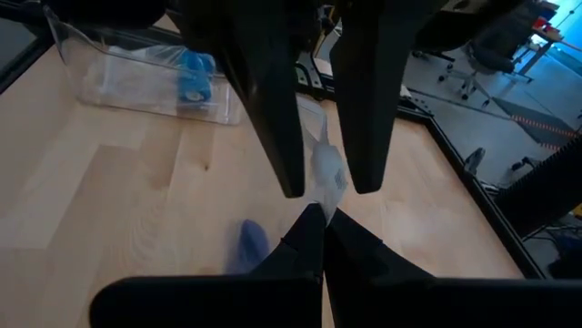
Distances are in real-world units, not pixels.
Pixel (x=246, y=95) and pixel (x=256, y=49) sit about 1.6 cm from each other.
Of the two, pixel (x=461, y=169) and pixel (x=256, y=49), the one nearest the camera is pixel (x=256, y=49).
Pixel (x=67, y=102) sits 36.8 cm from the camera.
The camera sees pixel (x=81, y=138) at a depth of 33.9 cm.
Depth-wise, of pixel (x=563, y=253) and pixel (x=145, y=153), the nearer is pixel (x=145, y=153).
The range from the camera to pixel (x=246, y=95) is 9.6 cm.
